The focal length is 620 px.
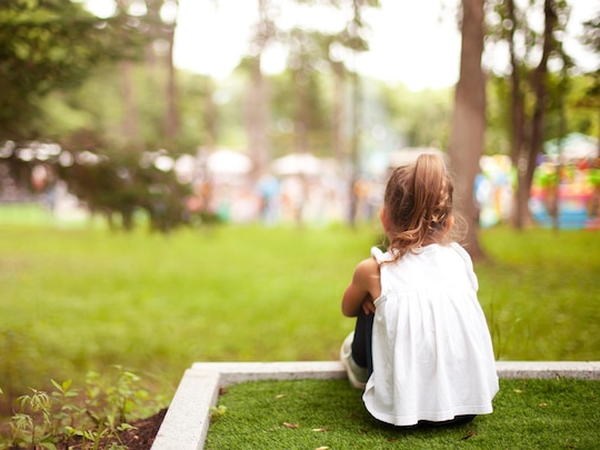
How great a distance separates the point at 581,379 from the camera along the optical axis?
353 cm

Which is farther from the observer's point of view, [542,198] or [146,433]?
[542,198]

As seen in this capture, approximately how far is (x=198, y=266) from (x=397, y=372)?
10188 mm

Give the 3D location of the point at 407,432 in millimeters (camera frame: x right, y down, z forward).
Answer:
(509, 985, 2957)

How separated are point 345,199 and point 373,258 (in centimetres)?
2635

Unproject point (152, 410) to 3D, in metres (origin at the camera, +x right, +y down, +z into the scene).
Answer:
(-0.96, 1.21, 4.04)

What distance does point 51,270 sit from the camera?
12.1 meters

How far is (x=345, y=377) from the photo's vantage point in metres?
3.75

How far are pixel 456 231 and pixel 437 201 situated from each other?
360 millimetres

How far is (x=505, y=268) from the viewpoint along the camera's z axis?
9910 mm

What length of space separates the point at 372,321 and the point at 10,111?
12.8 feet

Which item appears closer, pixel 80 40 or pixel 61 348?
pixel 80 40

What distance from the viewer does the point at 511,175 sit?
20.7m

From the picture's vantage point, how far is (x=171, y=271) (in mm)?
11937

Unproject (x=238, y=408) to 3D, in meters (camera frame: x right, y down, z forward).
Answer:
(-0.33, 0.98, 3.32)

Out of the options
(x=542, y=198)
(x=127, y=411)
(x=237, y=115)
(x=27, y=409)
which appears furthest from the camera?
(x=237, y=115)

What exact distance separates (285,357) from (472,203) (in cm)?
459

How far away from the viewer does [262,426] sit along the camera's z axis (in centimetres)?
308

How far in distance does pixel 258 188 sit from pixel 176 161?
2049cm

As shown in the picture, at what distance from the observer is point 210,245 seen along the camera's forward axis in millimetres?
15968

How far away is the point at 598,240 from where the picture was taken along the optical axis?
30.4 ft

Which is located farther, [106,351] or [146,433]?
[106,351]

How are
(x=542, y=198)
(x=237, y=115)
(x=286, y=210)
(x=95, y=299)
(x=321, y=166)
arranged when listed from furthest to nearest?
(x=237, y=115), (x=321, y=166), (x=286, y=210), (x=542, y=198), (x=95, y=299)
